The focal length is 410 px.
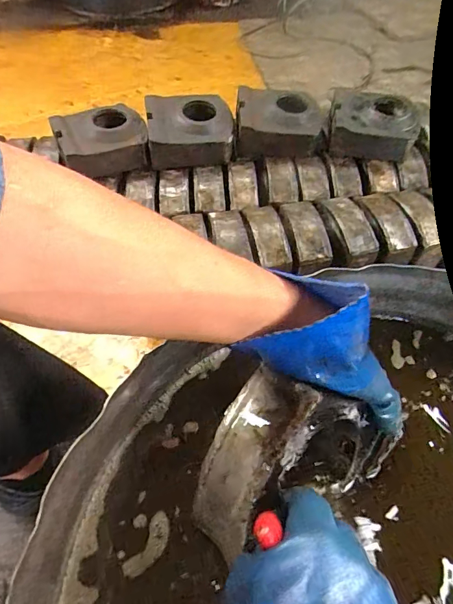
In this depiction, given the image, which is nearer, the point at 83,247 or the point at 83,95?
the point at 83,247

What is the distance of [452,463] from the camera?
0.410 metres

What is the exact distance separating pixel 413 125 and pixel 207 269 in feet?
2.775

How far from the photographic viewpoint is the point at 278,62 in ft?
5.471

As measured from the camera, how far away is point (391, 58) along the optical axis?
1.636 meters

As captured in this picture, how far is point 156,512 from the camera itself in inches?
15.08

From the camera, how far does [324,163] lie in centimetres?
93.7

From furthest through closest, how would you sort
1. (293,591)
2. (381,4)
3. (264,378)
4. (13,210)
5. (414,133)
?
1. (381,4)
2. (414,133)
3. (264,378)
4. (293,591)
5. (13,210)

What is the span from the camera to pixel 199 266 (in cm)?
25.1

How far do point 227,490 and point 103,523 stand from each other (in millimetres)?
135

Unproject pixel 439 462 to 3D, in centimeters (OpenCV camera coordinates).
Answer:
(21.2, 15.9, 41.1)

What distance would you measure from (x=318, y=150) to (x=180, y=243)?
31.49 inches

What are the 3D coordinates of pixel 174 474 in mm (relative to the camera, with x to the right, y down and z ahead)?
(-50, 169, 404)

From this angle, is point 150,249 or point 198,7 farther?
point 198,7

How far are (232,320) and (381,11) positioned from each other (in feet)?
7.791

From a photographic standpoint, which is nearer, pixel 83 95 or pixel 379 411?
pixel 379 411

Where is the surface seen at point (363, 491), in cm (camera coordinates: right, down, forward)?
(13.1, 18.3, 39.8)

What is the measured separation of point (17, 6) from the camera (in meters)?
2.088

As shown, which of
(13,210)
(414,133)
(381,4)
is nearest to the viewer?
(13,210)

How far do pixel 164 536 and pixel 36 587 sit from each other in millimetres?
109

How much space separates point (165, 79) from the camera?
1.590 metres

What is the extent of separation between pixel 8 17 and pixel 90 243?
104.29 inches

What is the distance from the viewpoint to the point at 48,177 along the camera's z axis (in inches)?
7.80
